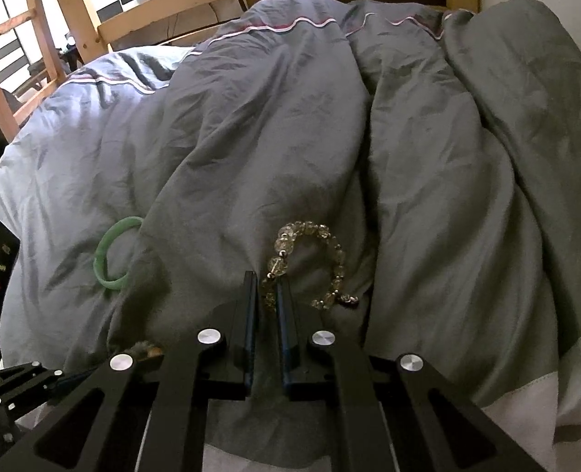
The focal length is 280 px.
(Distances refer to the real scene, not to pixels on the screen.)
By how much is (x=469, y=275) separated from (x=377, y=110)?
6.71 inches

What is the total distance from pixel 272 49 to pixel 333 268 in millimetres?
338

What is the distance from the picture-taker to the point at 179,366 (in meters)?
0.07

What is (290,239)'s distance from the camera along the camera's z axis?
15.6cm

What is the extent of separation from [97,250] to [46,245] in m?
0.09

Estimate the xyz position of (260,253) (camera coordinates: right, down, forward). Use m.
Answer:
(-0.016, 0.009, 0.152)

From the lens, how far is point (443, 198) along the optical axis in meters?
0.13

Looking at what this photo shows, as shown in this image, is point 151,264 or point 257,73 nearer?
point 151,264

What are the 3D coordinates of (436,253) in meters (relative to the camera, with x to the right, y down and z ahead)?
(0.068, 0.009, 0.121)

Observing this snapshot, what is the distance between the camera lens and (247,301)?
0.337ft

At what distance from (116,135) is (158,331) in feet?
1.04

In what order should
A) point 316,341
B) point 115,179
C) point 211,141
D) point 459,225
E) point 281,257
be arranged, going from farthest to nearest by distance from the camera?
1. point 115,179
2. point 211,141
3. point 281,257
4. point 459,225
5. point 316,341

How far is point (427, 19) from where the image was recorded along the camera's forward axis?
35.6cm

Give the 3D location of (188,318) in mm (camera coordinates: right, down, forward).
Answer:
(-59, 49, 155)

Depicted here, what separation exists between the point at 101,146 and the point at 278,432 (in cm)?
39.7

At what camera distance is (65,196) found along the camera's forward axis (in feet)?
0.93

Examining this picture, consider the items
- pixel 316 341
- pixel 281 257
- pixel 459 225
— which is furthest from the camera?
pixel 281 257

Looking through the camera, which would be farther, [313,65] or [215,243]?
[313,65]

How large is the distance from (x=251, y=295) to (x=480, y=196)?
0.397ft

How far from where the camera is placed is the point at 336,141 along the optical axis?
20.9cm

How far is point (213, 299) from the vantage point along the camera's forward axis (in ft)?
0.47

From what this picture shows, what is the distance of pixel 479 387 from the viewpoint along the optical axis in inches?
3.03

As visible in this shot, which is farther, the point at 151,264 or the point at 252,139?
the point at 252,139
